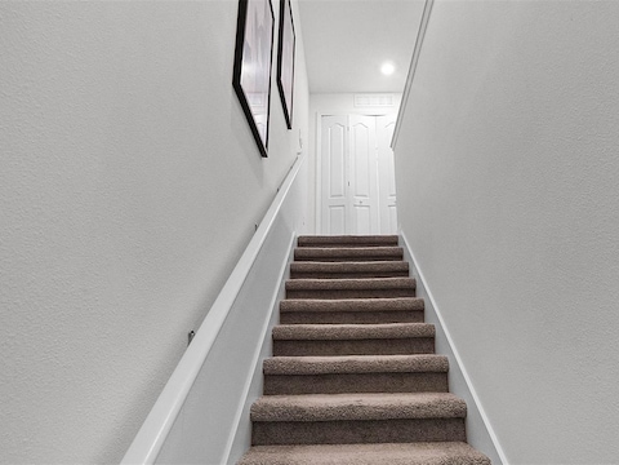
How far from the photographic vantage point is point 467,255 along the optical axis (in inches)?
63.5

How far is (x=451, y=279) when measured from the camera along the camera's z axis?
184 centimetres

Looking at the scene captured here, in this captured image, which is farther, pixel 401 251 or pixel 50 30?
pixel 401 251

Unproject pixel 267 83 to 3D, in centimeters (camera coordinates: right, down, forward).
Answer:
(-22, -81, 225)

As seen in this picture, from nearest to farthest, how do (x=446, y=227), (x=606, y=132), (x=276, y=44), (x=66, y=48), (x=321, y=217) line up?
(x=66, y=48) < (x=606, y=132) < (x=446, y=227) < (x=276, y=44) < (x=321, y=217)

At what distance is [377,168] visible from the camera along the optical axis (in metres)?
5.67

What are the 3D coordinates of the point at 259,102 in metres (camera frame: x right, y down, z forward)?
(-0.24, -0.63, 2.02)

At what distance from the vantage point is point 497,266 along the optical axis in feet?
4.27

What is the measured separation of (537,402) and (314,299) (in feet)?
5.59

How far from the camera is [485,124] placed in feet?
4.60

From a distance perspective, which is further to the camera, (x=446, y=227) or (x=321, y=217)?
(x=321, y=217)

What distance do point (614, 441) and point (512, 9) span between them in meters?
1.15

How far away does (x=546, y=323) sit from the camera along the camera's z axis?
98 cm

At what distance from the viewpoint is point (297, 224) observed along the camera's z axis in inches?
151

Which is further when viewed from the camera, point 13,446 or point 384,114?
point 384,114

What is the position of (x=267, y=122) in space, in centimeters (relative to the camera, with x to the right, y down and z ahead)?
(-22, -60, 226)

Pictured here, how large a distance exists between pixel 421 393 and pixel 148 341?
4.42 feet

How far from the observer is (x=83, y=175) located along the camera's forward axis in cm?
64

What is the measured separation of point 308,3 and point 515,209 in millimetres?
3903

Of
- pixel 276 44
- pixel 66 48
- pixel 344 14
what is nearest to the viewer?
pixel 66 48

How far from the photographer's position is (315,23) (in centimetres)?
458

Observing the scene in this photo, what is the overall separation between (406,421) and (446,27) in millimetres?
1777

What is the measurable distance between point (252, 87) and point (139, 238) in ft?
3.95
